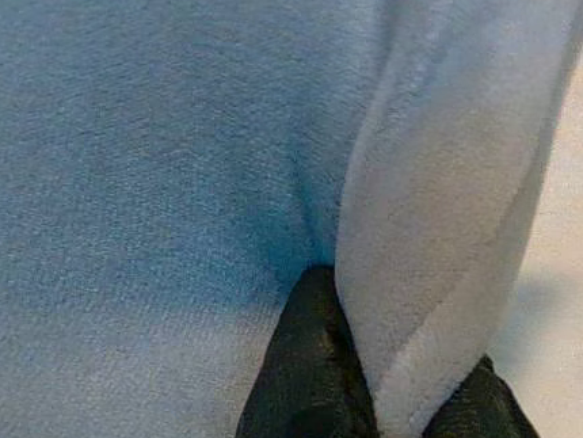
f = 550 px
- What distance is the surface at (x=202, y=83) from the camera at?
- 8.7 cm.
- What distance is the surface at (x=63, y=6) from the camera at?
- 8.7 cm.
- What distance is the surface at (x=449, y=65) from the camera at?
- 7.2 cm.
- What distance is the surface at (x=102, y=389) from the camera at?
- 9.2 cm.
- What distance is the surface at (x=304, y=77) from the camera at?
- 8.3 cm.
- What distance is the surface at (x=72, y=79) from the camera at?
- 9.0 cm.
